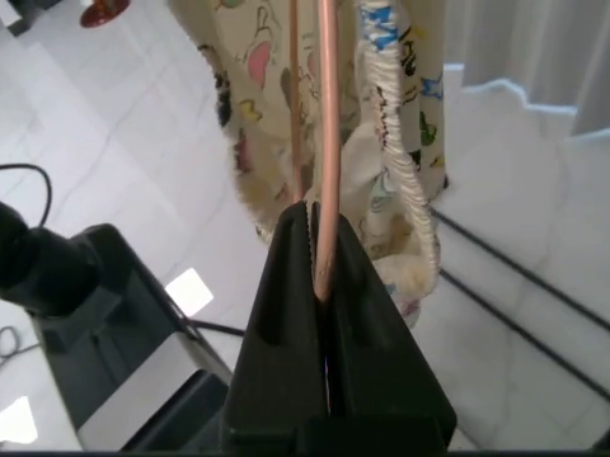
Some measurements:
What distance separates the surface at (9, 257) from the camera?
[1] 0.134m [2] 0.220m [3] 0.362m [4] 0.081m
[3] 0.362m
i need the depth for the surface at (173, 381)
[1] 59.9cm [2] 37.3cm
[2] 37.3cm
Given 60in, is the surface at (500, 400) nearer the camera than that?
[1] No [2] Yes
[2] Yes
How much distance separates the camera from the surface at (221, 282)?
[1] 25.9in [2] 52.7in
[2] 52.7in
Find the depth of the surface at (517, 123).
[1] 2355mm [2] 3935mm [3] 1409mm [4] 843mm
[3] 1409mm
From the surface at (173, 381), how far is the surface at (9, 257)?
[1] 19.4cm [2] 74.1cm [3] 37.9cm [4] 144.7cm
[1] 19.4cm
